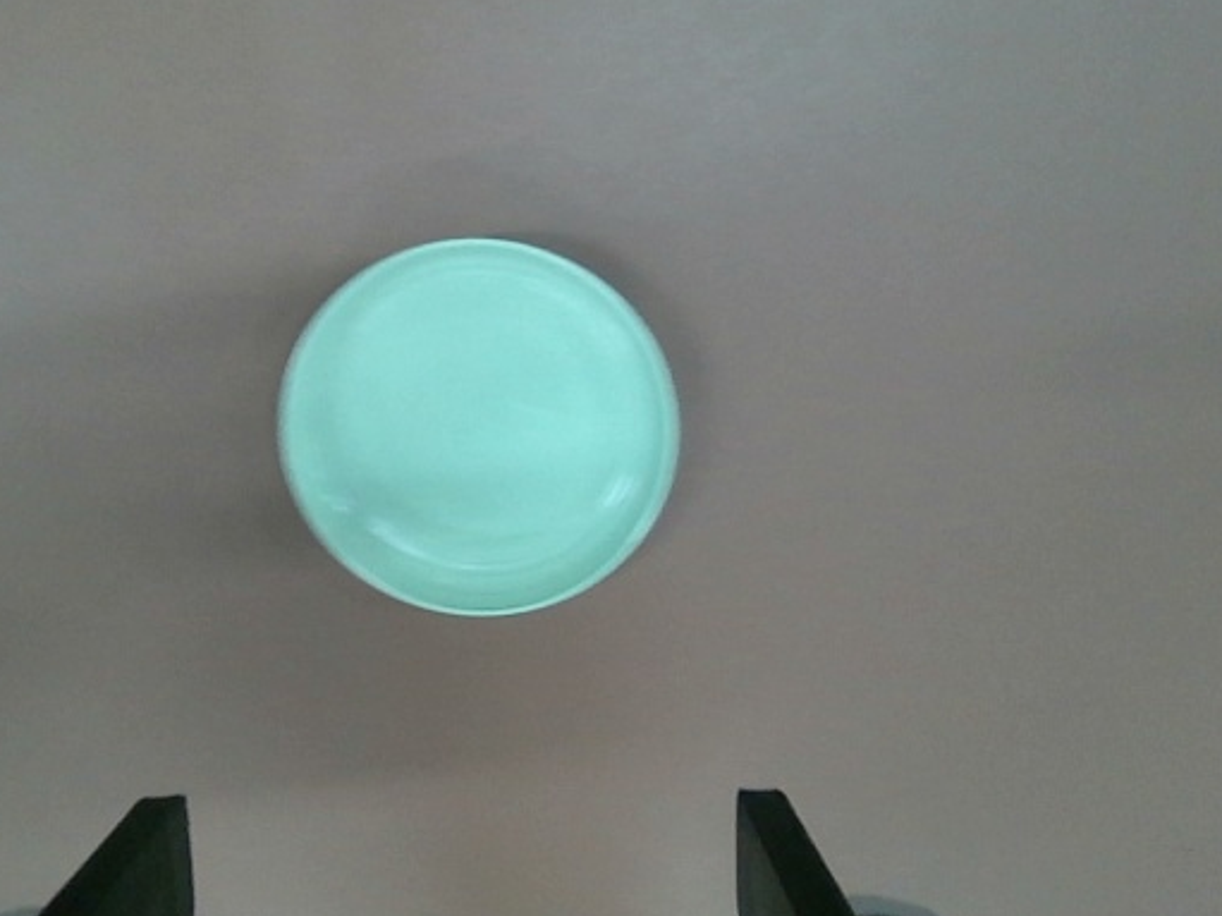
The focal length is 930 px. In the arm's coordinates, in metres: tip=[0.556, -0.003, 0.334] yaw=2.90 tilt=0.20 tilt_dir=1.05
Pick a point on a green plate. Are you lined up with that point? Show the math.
Green plate: at (479, 410)
Going straight down, the gripper lands at: (533, 392)
Gap right in the picture ≈ -0.027 m
Gap up in the picture ≈ -0.010 m
Picture right, in the arm's axes = (cos(yaw), sin(yaw)) = (cos(2.90), sin(2.90)) = (-0.971, 0.239)
Picture up, in the arm's axes = (-sin(yaw), cos(yaw)) = (-0.239, -0.971)
Move = gap right × picture right + gap up × picture up = -0.027 × (-0.971, 0.239) + (-0.010) × (-0.239, -0.971) = (0.029, 0.003) m
New position = tip + move = (0.556, -0.003) + (0.029, 0.003) = (0.585, 0.000) m
Distance to move = √(0.029² + 0.003²) = 0.029 m
Lined up (within 0.02 m)? 0.029 ≥ 0.02, so no
